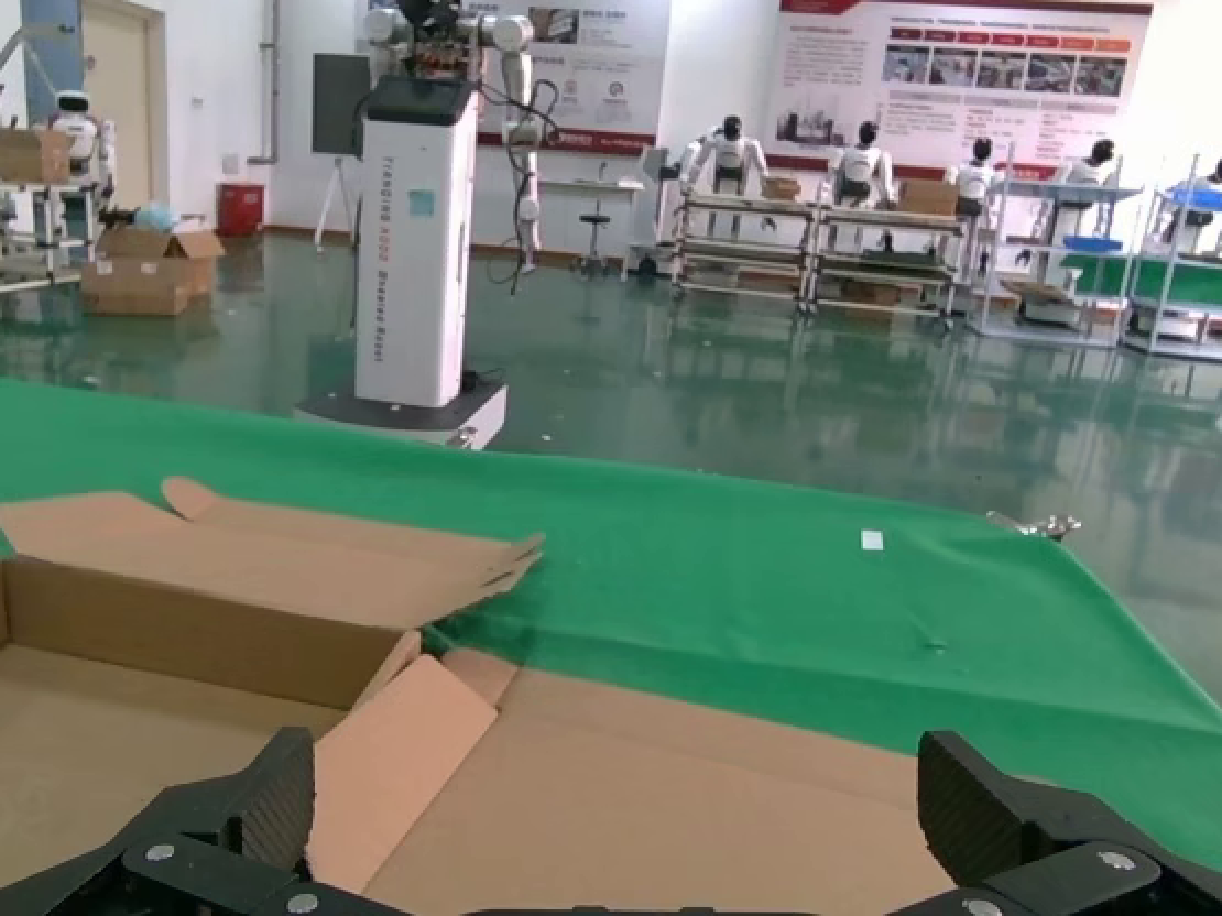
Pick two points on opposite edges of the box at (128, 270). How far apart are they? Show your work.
Actual size: about 70.9 cm
Opposite edges: (82, 269), (212, 273)
Apparent size = sqrt((212 - 82)^2 + (273 - 269)^2) = 130 px
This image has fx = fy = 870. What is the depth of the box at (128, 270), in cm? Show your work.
Distance from the camera = focal length * actual size / apparent size = 870 * 70.9 / 130 = 474.5 cm
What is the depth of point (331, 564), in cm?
57.4
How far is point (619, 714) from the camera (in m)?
0.455
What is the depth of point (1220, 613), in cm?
229.7
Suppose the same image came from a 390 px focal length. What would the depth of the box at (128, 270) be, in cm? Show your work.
Distance from the camera = focal length * actual size / apparent size = 390 * 70.9 / 130 = 212.7 cm
